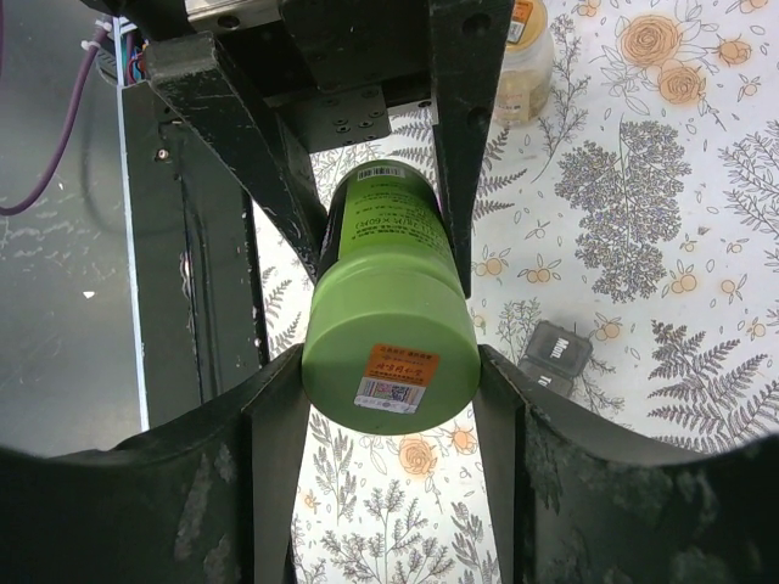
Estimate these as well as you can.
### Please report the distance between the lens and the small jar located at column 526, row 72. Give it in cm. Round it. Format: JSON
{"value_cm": 29}

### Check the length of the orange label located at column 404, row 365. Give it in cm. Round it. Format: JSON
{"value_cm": 2}

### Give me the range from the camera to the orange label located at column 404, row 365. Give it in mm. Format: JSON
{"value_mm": 125}

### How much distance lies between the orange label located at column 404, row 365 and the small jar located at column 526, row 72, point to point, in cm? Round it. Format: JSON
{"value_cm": 24}

